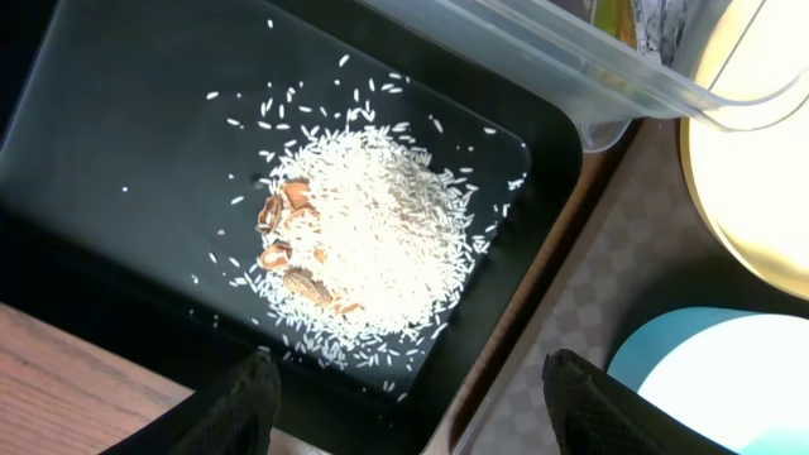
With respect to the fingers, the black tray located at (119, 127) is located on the left.
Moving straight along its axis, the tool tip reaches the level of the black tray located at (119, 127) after 139 millimeters.
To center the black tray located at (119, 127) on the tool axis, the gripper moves 148 millimeters left and 27 millimeters up.
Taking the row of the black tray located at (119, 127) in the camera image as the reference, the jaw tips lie below it.
